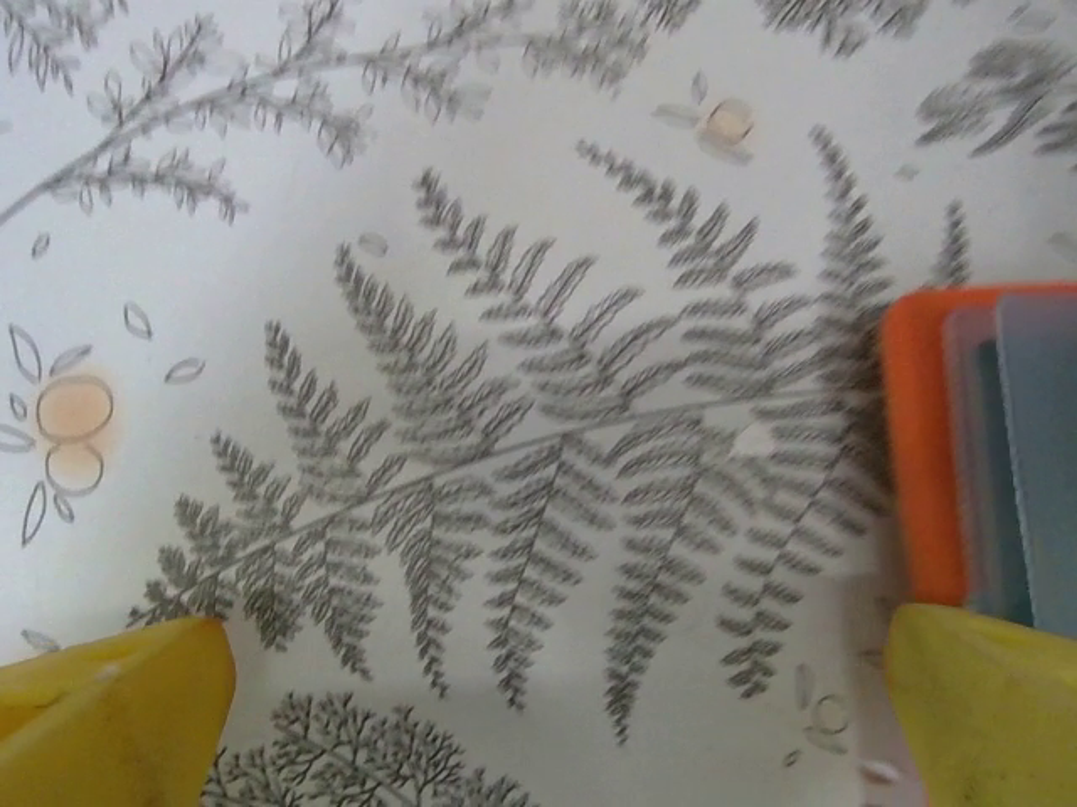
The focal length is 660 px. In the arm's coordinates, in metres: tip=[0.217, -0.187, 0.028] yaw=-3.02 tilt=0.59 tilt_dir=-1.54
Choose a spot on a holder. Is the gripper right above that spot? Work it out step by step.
Holder: at (943, 454)
Going straight down, the gripper lands at: (550, 622)
Error right in the picture ≈ 0.062 m
Error up in the picture ≈ 0.027 m
Picture right, in the arm's axes = (cos(yaw), sin(yaw)) = (cos(-3.02), sin(-3.02)) = (-0.993, -0.121)
Picture up, in the arm's axes = (-sin(yaw), cos(yaw)) = (0.121, -0.993)
Move = error right × picture right + error up × picture up = 0.062 × (-0.993, -0.121) + 0.027 × (0.121, -0.993) = (-0.058, -0.034) m
New position = tip + move = (0.217, -0.187) + (-0.058, -0.034) = (0.159, -0.221) m
Length of the move = √((-0.058)² + (-0.034)²) = 0.067 m
Lined up (within 0.02 m)? 0.067 ≥ 0.02, so no
